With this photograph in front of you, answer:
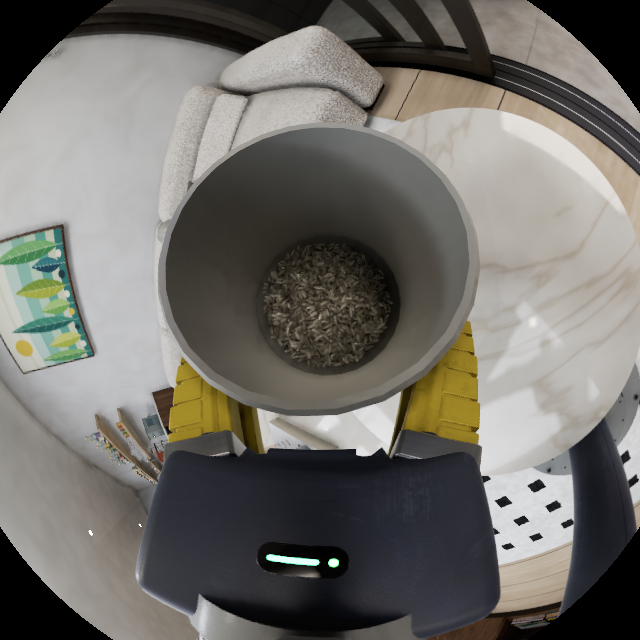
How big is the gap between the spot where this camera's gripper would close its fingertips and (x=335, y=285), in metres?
0.027

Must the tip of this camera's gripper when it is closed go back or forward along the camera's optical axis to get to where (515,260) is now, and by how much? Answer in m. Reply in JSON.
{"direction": "forward", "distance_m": 0.044}

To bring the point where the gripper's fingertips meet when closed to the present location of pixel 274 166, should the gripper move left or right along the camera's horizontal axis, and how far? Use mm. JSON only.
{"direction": "left", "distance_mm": 25}

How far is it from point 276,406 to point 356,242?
0.460 ft

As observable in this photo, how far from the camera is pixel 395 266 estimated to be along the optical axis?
0.145 m

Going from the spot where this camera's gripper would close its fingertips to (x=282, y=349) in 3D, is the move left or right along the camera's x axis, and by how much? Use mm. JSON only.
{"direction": "left", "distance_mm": 30}

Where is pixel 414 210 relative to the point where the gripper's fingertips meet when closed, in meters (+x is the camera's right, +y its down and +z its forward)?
(0.039, -0.044, -0.058)

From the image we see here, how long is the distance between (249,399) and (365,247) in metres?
0.140

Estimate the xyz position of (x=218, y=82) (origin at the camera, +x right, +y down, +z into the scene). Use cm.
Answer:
(-61.2, -143.3, 74.5)

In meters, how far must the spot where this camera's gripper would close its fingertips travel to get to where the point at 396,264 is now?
0.056

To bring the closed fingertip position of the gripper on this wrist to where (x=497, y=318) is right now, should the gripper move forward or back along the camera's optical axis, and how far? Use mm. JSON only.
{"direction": "forward", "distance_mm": 72}

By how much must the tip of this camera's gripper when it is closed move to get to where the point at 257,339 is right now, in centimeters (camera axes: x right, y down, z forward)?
(-4.3, 1.7, -0.7)

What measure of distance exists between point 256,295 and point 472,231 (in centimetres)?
14.0

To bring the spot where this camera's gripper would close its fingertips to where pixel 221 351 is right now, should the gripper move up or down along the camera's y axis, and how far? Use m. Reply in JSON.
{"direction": "down", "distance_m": 0.017}

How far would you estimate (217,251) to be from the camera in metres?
0.103

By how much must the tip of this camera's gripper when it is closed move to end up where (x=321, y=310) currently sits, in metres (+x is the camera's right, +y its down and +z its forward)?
(-0.002, -0.002, 0.012)

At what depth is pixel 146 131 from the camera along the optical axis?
2.481 ft

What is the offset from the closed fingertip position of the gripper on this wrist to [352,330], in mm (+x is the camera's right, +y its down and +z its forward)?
(19, 12, 9)

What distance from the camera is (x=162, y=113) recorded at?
2.416 ft

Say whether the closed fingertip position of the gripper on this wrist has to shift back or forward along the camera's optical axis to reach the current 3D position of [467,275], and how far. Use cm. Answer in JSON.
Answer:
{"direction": "back", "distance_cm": 9.1}
